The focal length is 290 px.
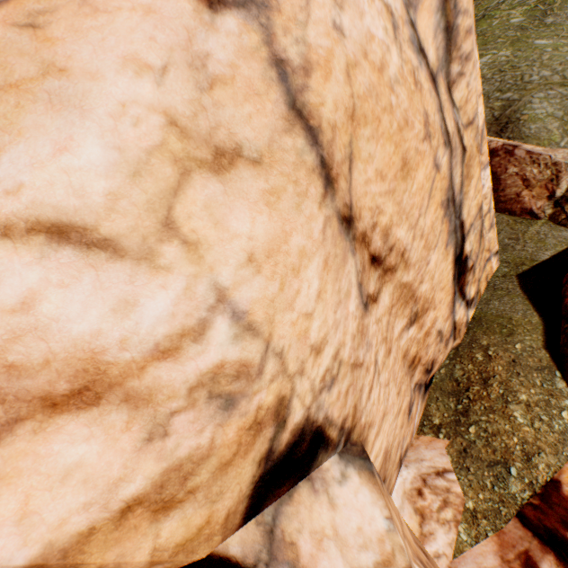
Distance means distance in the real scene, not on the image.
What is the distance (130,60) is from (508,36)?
36116 mm

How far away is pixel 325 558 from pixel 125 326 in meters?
3.54

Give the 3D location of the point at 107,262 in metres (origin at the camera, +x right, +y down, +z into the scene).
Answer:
(-1.03, -0.12, 1.68)

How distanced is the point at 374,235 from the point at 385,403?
2.94 meters

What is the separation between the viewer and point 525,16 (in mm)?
26680

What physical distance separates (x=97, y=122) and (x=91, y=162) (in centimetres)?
24

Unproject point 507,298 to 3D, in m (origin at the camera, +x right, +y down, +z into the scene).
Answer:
(8.25, 0.55, 10.61)

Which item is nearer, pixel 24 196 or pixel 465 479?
pixel 24 196

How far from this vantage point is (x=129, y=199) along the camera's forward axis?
1.76 meters

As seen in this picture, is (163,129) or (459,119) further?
(459,119)

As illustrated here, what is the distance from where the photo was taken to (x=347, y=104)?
9.96ft

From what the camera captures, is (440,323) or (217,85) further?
(440,323)

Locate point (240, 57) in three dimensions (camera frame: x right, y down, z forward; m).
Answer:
(-0.34, -1.76, 2.24)

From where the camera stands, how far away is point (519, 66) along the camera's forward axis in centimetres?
2026

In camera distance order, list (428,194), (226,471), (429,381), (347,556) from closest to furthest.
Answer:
1. (226,471)
2. (347,556)
3. (428,194)
4. (429,381)

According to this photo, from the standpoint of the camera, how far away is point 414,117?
433 centimetres

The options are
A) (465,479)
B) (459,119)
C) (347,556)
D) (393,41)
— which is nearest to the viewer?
(347,556)

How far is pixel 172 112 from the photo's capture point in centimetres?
192

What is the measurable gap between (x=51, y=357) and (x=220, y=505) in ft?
4.86

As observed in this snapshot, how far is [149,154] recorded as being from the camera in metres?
1.83

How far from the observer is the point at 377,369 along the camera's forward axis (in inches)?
177

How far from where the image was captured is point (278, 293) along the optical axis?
2363 millimetres

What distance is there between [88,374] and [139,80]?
1808 mm
